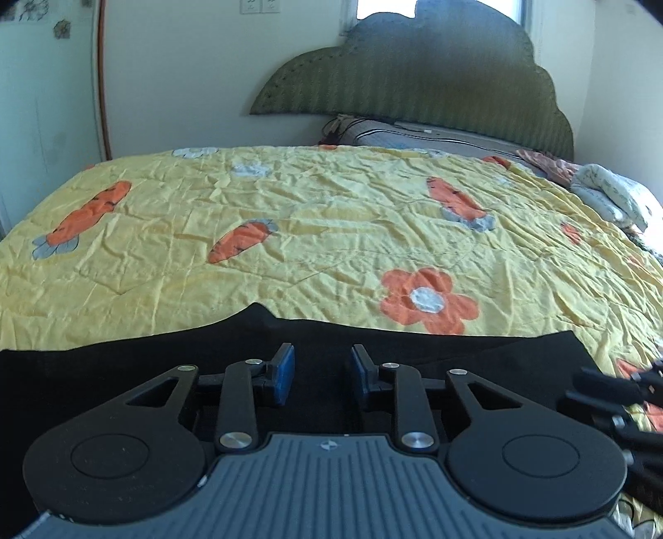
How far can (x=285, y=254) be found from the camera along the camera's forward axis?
318 mm

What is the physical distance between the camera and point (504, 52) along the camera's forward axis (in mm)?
1131

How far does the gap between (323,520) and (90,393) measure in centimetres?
20.1

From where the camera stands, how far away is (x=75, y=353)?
169 mm

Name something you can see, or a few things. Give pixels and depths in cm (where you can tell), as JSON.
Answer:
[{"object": "bright window", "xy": [385, 8]}, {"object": "pinkish cloth", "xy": [546, 164], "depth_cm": 106.0}, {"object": "crinkled yellow quilt", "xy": [289, 199], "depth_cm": 42.9}, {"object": "striped pillow", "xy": [419, 138]}, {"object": "copper-coloured pipe", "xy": [101, 78], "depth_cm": 90.2}, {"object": "bundled pale blanket", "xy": [609, 194]}]

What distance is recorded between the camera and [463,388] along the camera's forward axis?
8.1cm

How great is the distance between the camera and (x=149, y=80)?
1.006 metres

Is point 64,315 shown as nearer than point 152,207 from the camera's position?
Yes

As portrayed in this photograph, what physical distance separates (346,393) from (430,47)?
5.130 feet

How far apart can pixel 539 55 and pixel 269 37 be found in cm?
157.9

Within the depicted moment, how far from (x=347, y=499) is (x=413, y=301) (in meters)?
0.246

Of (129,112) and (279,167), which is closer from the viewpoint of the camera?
(279,167)

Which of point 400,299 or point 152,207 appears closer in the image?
point 400,299

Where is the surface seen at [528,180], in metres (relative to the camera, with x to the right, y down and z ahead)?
(0.538, -0.262, 0.673)

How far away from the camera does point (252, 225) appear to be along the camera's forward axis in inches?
14.21

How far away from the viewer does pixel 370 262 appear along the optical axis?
0.322 m

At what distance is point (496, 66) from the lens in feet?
3.886

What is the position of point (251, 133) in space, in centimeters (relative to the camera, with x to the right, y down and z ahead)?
(-35.1, -66.4, 127.9)
